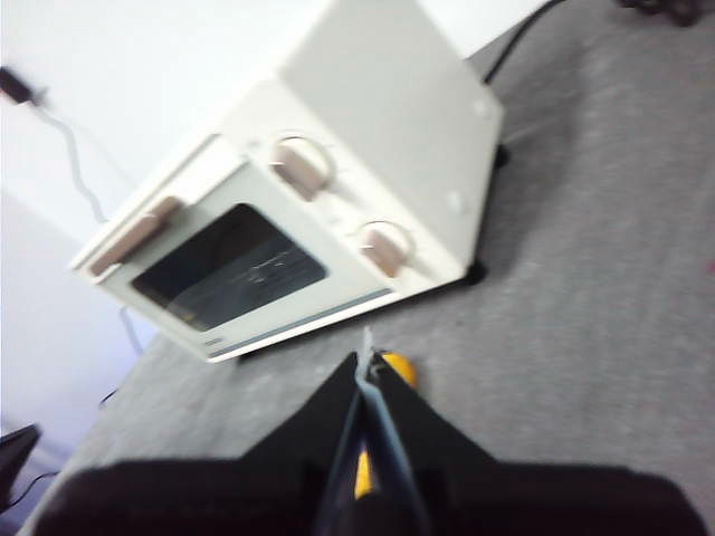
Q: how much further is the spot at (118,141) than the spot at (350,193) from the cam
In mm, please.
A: 783 millimetres
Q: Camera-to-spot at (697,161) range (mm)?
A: 305 millimetres
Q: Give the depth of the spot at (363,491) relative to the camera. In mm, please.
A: 279 millimetres
